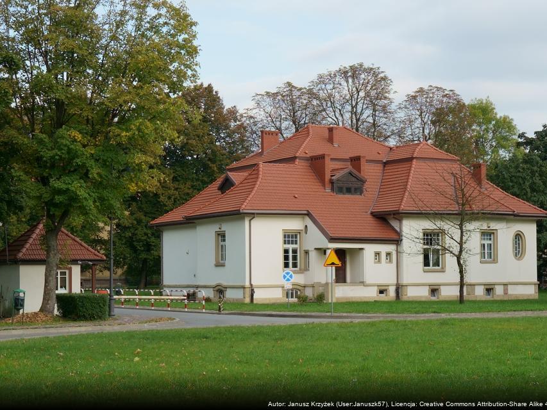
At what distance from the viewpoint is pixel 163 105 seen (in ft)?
101

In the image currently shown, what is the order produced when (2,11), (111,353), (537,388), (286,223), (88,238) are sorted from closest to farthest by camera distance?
(537,388)
(111,353)
(2,11)
(286,223)
(88,238)

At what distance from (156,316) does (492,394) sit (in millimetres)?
24081

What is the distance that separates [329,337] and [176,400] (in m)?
9.57

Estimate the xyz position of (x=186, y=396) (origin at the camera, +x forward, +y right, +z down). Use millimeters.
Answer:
(10977, -1088, 2407)

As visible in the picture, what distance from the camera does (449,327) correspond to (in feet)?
74.6

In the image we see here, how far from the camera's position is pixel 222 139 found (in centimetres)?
6728

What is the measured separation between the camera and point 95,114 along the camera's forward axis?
101 ft

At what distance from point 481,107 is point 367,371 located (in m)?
68.3

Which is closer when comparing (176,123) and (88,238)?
(176,123)

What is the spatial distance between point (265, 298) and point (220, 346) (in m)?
26.6

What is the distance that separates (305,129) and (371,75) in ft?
49.4

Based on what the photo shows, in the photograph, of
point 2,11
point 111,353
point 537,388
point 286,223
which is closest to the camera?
point 537,388

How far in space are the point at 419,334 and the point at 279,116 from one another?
49498mm

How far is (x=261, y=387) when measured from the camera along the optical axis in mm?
11646

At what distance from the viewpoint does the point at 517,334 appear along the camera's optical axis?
19.9 meters

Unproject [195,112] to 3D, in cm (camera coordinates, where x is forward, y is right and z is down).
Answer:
(3300, -296, -350)

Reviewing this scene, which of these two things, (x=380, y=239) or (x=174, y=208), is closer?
(x=380, y=239)

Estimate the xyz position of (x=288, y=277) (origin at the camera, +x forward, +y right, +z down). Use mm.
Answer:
(37900, 670, 3139)

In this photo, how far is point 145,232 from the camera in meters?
64.9

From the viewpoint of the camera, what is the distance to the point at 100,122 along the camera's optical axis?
3126 centimetres

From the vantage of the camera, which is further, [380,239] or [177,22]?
[380,239]

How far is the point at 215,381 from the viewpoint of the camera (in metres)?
12.4
